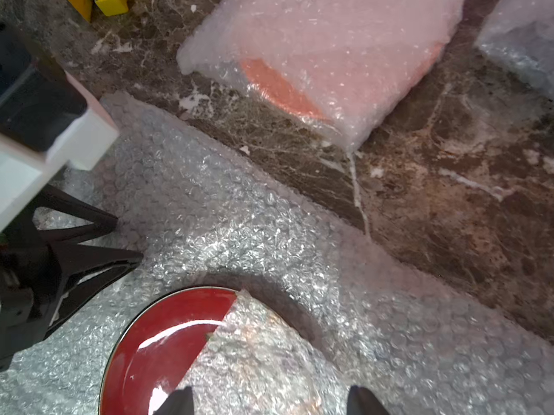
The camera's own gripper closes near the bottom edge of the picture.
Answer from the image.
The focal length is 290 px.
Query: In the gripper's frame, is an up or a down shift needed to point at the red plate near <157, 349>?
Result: down
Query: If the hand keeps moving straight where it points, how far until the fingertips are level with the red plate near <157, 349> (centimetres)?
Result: approximately 8.9 centimetres
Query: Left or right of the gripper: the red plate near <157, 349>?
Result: left
